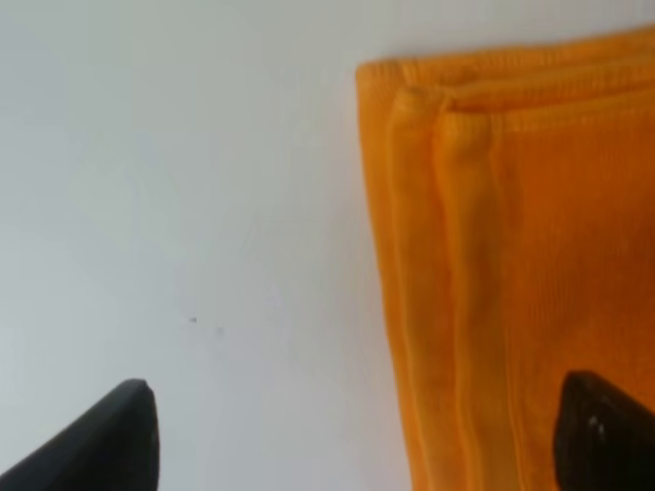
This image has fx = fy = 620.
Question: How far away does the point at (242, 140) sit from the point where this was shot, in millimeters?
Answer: 206

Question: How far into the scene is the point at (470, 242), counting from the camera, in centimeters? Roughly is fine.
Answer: 19

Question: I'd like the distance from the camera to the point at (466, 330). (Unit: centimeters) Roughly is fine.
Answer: 20

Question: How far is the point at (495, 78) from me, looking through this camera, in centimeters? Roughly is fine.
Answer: 19

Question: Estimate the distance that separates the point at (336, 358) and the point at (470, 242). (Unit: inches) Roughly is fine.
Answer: 2

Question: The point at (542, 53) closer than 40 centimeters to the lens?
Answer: yes

